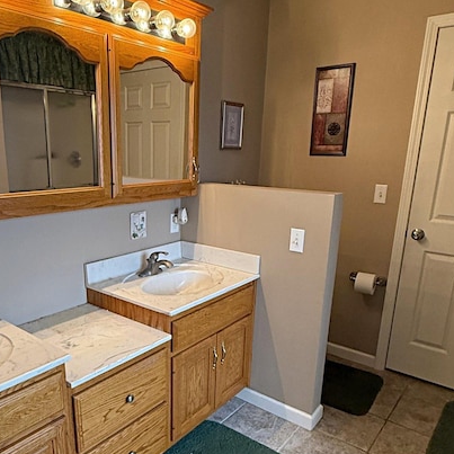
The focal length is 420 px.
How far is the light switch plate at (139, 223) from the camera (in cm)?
224.6
